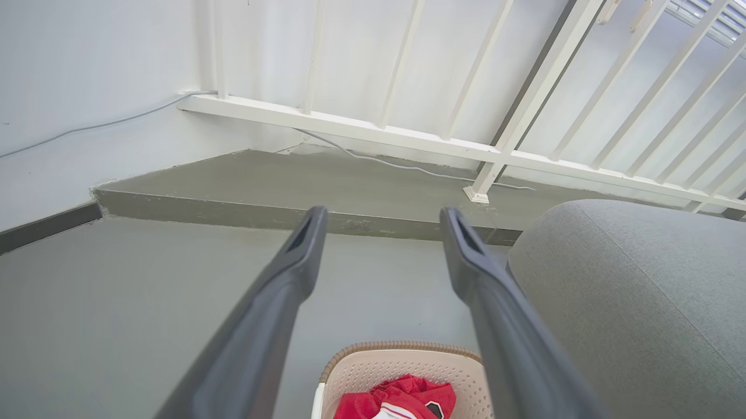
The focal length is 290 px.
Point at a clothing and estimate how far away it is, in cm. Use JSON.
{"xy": [408, 397], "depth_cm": 44.4}
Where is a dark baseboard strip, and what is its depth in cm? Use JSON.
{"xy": [55, 224], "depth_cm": 53.6}
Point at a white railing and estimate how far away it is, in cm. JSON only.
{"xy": [501, 156], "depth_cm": 85.1}
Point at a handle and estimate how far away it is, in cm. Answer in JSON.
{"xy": [521, 352], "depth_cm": 5.7}
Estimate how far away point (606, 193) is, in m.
1.116
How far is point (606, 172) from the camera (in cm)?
97.2
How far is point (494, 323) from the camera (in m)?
0.065
